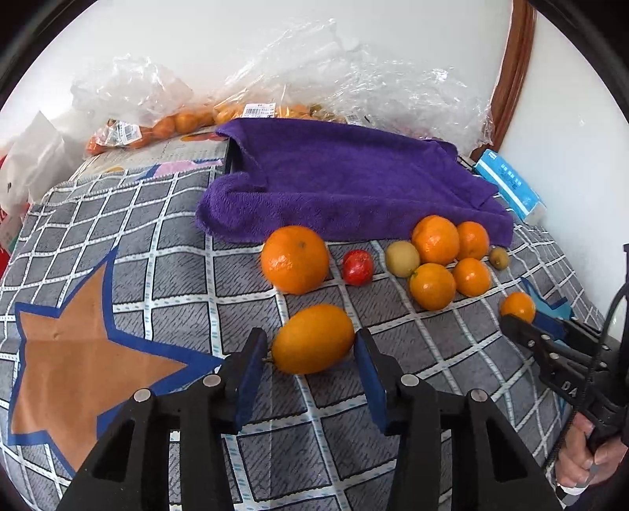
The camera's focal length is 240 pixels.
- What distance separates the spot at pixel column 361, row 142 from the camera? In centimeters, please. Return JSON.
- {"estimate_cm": 31.3}
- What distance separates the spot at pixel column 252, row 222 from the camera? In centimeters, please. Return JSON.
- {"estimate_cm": 15.4}
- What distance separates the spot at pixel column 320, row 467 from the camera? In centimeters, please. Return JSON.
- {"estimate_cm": 8.1}
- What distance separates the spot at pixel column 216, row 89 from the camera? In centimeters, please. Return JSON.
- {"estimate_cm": 31.1}
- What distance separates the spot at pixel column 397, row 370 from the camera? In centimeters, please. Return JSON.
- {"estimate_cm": 8.1}
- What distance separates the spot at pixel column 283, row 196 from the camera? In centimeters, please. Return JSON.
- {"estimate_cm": 14.9}
